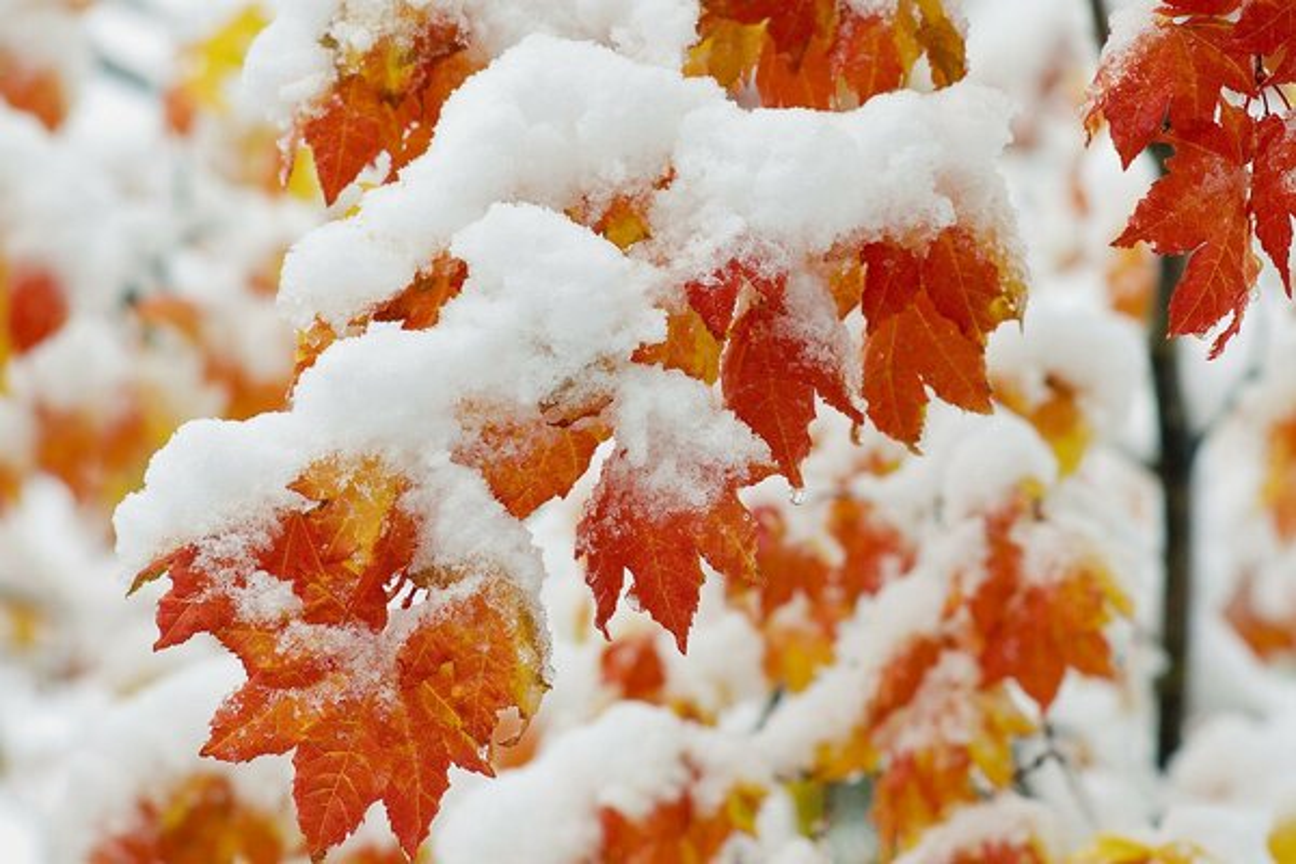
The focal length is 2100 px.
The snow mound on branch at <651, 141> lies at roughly 605 millimetres from the camera.
